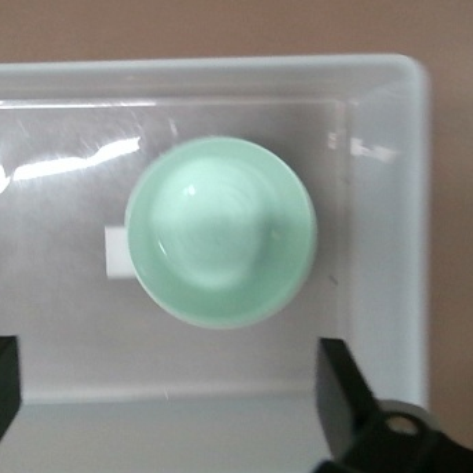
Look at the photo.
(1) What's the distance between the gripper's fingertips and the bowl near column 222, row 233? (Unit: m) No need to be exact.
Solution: 0.22
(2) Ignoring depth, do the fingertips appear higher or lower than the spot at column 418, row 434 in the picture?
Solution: higher
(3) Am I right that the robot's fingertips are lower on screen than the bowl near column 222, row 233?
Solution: yes
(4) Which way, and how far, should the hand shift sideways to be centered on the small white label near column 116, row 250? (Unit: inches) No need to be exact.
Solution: 2 left
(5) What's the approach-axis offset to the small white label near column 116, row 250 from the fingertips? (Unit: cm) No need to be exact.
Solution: 21
